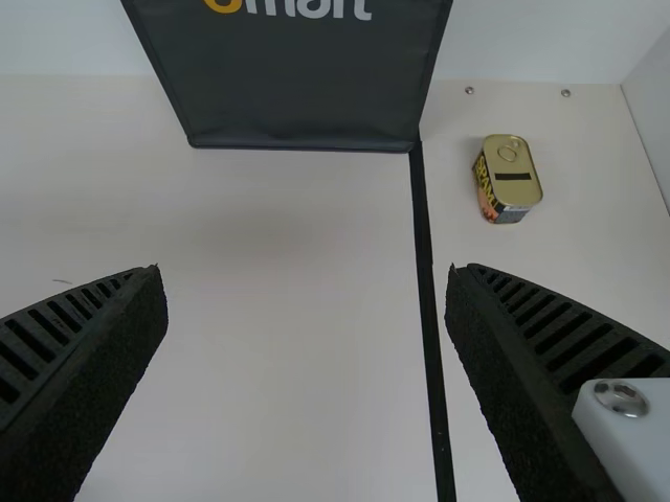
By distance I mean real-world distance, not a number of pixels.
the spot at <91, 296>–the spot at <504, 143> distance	48.6 cm
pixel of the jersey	no jersey in this image
